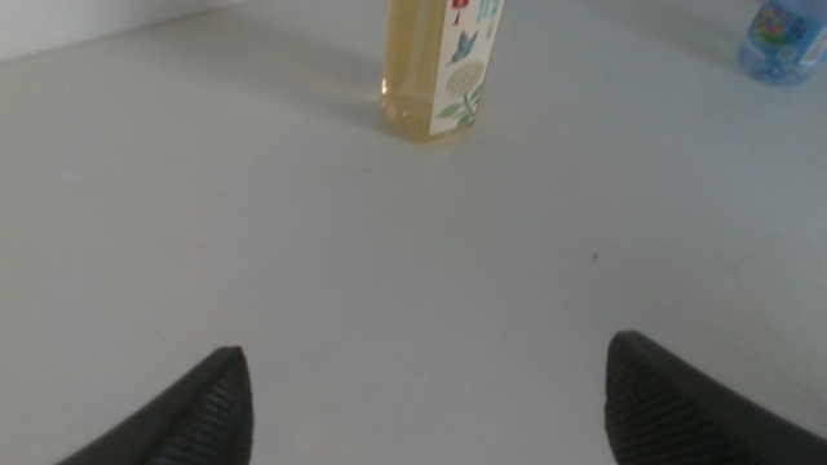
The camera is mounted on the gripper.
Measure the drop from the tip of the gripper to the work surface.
16.6 cm
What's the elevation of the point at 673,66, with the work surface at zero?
0.0 cm
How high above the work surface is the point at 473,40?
7.2 cm
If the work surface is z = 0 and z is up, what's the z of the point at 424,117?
1.6 cm
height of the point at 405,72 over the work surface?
4.9 cm
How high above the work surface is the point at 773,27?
4.4 cm
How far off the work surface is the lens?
27.8 cm
